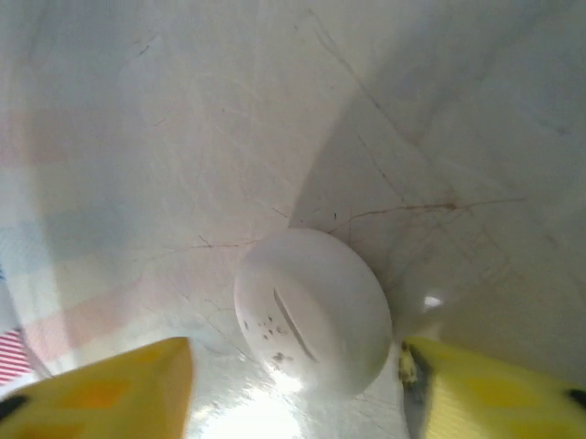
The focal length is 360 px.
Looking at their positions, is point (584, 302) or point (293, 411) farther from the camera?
point (293, 411)

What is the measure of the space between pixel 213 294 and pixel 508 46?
13.1 cm

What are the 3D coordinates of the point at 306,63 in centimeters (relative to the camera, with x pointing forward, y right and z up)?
(9.4, 0.5, 4.1)

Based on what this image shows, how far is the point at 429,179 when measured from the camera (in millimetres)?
81

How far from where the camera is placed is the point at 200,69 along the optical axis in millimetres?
122

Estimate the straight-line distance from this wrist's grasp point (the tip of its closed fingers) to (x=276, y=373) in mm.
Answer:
13

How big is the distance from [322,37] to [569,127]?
0.057 meters

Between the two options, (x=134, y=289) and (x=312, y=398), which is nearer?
(x=312, y=398)

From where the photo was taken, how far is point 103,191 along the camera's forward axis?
0.202m

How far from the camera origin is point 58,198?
26.1cm

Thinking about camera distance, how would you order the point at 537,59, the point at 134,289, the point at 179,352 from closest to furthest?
the point at 537,59, the point at 179,352, the point at 134,289

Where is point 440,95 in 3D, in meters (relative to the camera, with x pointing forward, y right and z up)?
(0.075, 0.032, 0.026)

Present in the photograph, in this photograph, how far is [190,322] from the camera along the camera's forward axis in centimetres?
17.6

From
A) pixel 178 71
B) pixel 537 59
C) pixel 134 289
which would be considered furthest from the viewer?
pixel 134 289

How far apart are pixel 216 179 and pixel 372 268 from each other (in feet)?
0.217

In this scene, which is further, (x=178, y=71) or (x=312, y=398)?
(x=178, y=71)

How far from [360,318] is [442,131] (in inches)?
1.80

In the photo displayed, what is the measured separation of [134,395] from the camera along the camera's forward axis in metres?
0.063

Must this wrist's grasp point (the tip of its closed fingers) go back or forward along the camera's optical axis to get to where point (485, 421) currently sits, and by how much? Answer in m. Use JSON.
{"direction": "back", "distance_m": 0.038}

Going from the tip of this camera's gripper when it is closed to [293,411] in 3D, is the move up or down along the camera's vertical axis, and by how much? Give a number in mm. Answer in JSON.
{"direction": "down", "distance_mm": 40}

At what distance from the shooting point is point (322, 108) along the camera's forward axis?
0.309 feet

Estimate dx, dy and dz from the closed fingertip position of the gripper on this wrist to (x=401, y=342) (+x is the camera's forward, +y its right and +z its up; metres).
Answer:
(0.005, 0.029, 0.002)

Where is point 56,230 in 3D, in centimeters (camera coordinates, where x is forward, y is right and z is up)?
(28.4, -18.5, -0.8)

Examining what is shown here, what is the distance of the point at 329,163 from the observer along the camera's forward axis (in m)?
0.098

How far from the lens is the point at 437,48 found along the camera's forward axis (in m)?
0.073

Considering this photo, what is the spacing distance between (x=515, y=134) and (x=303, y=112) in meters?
0.052

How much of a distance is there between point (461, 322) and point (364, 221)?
34 millimetres
